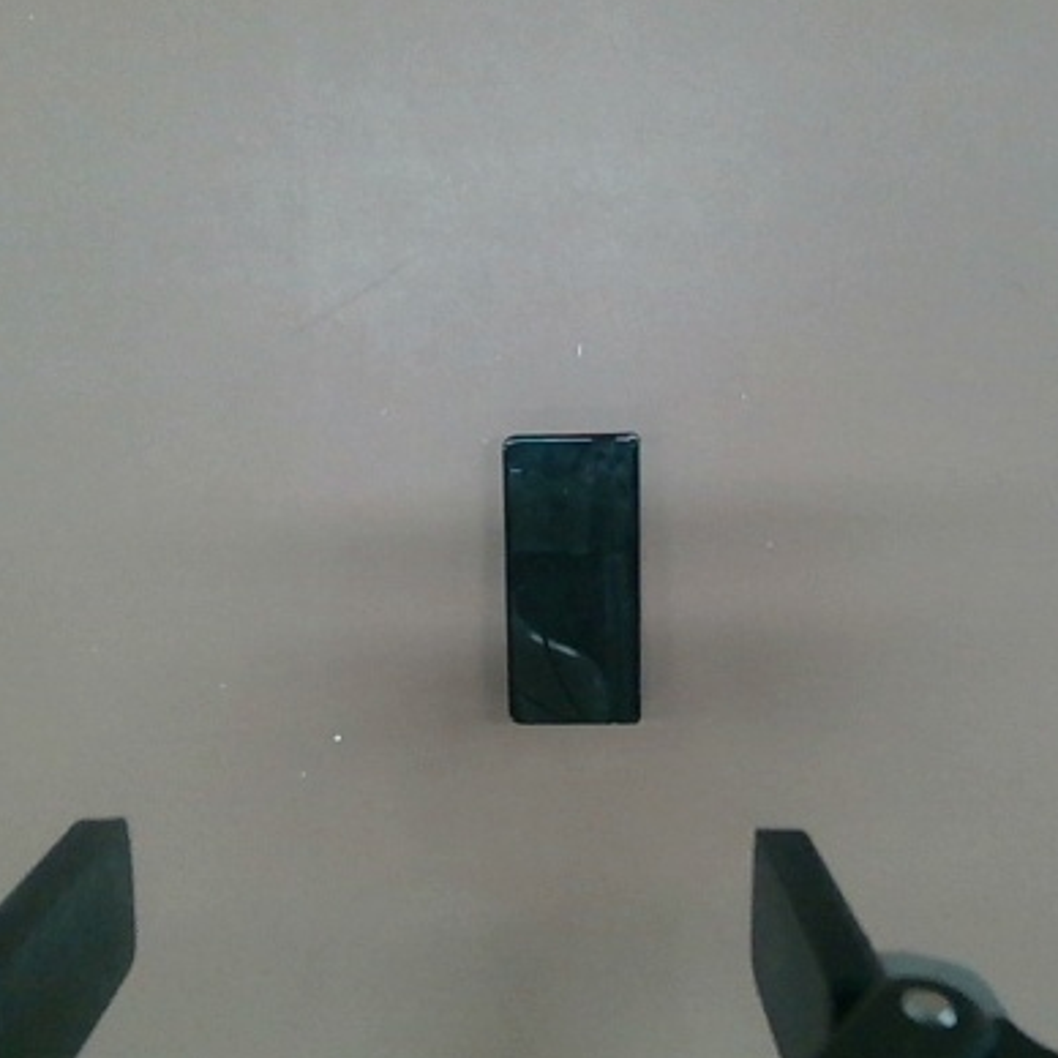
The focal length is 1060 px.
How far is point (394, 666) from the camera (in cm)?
58.1
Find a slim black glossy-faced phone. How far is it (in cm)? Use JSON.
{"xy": [573, 587], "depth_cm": 56.4}
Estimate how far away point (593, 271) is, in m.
0.551
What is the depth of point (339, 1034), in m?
0.609
